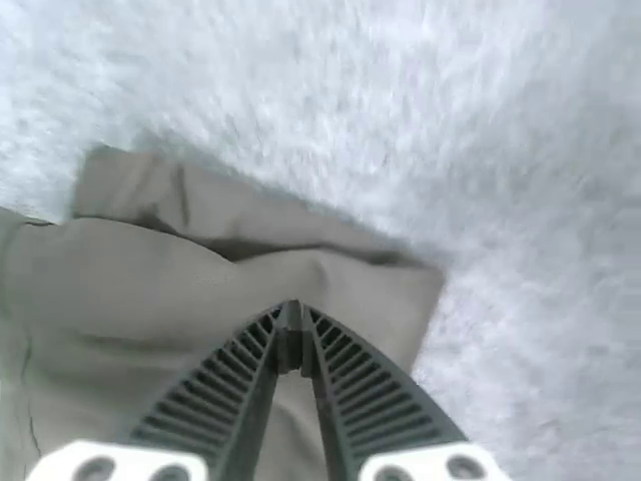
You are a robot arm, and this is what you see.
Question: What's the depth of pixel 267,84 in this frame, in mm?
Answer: 200 mm

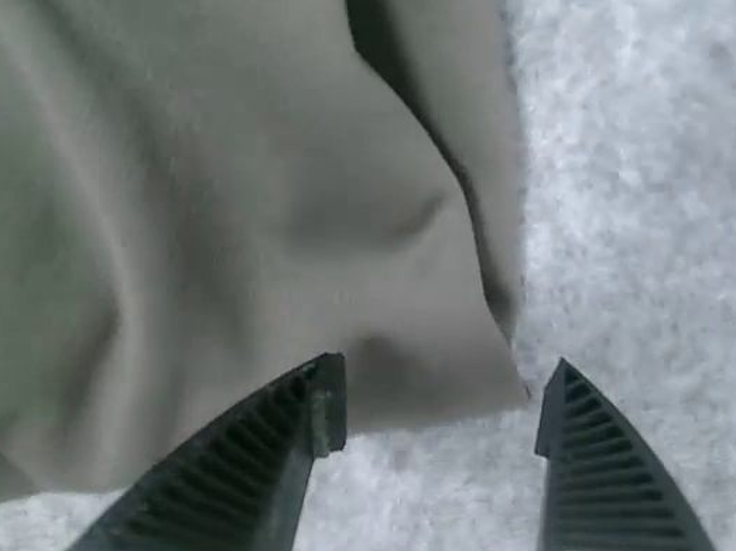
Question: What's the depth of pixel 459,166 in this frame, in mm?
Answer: 135 mm

